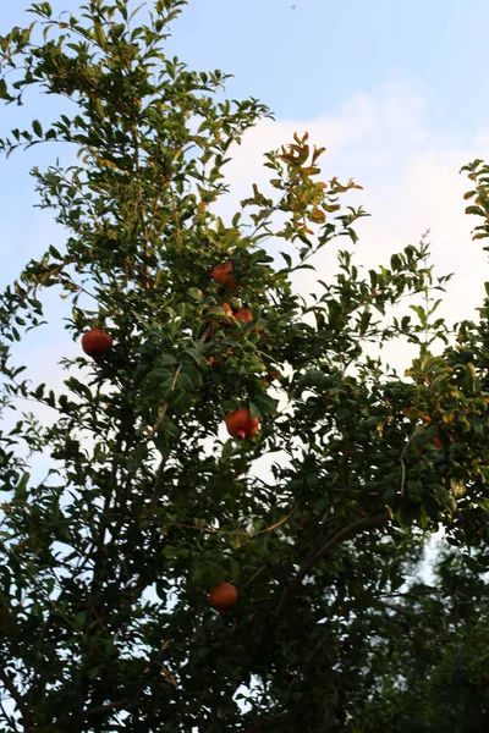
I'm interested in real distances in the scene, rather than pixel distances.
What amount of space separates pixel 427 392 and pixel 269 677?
2.03 metres

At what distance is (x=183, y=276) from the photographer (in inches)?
236

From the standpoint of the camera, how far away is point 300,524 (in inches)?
225

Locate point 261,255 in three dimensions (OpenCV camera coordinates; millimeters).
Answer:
(91, -610, 5820)

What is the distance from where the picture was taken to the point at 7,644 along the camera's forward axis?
595 cm

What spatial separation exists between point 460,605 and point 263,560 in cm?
120

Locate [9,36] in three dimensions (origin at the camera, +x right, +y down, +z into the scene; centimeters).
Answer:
(-150, -210, 670)

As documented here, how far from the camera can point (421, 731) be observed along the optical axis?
5.71m

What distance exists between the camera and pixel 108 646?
526cm

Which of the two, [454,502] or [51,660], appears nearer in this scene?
[454,502]

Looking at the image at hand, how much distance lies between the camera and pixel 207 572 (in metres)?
5.14

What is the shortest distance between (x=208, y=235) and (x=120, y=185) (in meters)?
1.02

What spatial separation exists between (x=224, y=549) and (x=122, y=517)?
652mm

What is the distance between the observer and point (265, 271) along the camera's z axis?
233 inches

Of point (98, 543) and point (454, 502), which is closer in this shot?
point (454, 502)

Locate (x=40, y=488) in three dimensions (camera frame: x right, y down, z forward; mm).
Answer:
(-1152, 688, 5969)

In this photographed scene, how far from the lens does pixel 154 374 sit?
4.48 m

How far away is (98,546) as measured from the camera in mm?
5918

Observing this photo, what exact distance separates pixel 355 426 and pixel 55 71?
3.14 meters

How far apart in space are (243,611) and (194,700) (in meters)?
0.53

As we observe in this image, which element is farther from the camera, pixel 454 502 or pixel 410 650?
pixel 410 650
